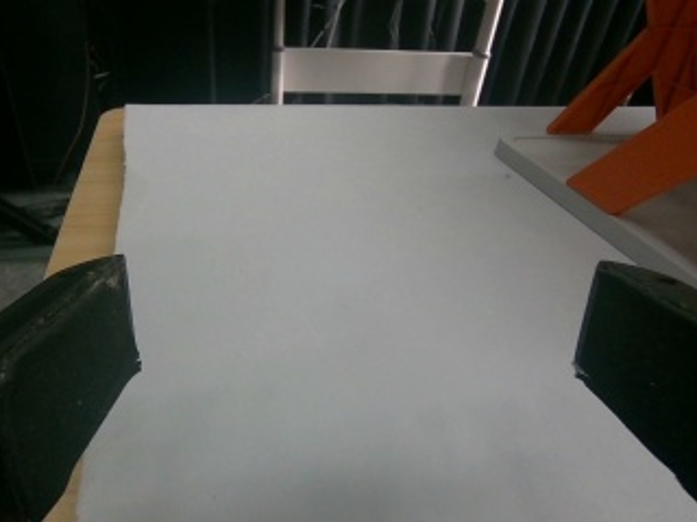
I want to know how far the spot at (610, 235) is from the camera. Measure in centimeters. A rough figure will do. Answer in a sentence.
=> In camera coordinates, the spot at (610, 235) has a depth of 26 cm.
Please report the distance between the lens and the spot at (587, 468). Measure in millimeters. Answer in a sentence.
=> The depth of the spot at (587, 468) is 151 mm.
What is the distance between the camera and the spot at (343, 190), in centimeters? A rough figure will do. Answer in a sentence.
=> The distance between the lens and the spot at (343, 190) is 28 cm.
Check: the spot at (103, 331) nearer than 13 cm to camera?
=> Yes
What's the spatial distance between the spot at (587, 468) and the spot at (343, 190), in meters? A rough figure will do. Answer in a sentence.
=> Going straight from the spot at (587, 468) to the spot at (343, 190) covers 0.18 m.
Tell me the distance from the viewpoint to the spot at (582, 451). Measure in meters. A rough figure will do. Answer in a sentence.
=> The z-distance from the camera to the spot at (582, 451) is 0.16 m.
